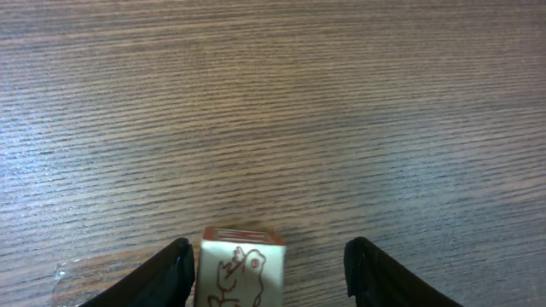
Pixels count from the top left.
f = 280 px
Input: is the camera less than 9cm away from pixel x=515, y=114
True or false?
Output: False.
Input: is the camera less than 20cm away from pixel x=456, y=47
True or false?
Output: True.
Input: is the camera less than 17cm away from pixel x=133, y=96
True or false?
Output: True.
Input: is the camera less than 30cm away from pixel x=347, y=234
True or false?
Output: True.
